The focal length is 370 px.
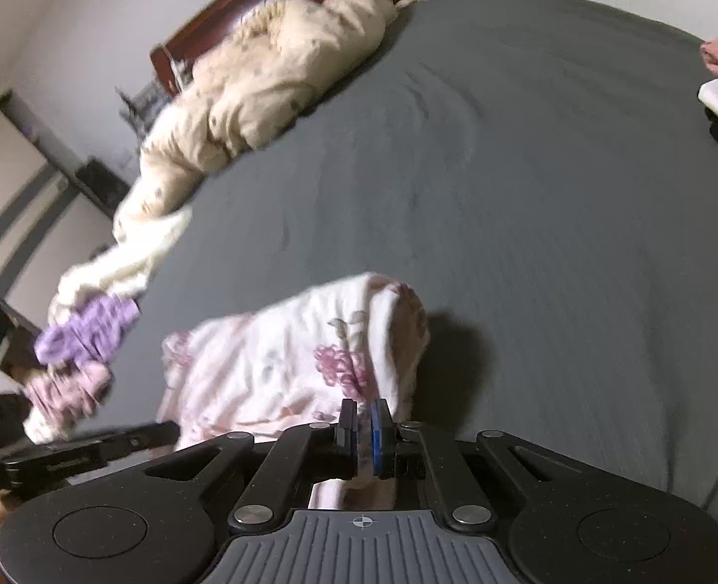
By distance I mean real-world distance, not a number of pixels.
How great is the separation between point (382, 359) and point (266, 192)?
0.47m

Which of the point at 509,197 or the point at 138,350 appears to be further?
the point at 138,350

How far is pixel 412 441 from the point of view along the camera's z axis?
0.298ft

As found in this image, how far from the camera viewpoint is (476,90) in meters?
0.41

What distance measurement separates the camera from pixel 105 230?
2094 millimetres

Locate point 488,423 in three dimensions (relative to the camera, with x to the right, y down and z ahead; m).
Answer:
(0.069, 0.070, 0.182)

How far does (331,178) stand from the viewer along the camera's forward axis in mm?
461

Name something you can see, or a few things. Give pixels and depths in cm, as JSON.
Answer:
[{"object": "wooden headboard", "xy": [224, 17], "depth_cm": 144.4}, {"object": "cream quilt", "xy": [264, 82], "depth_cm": 66.9}]

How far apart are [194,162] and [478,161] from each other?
2.368 feet

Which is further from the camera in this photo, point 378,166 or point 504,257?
point 378,166

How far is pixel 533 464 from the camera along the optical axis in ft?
0.24

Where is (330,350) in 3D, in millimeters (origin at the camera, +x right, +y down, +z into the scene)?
(-13, 26, 167)

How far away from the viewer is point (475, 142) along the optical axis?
0.35 m

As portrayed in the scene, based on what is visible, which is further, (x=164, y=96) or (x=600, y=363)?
(x=164, y=96)

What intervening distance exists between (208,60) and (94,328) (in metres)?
1.01

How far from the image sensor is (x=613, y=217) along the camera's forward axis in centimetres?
21.0

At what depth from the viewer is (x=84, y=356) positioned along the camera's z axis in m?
0.54

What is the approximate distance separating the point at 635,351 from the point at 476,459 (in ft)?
0.46
